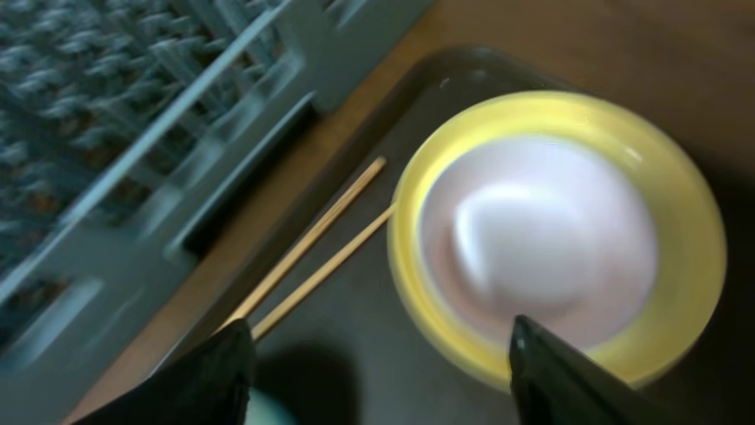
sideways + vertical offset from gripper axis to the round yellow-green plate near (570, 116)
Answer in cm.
Right: 13.0 cm, up: 2.3 cm.
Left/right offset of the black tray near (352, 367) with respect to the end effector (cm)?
Left: 1.4 cm.
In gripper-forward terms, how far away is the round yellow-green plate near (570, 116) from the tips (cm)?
Roughly 18.7 cm.
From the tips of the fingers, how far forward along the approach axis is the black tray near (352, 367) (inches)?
Roughly 4.2 in.
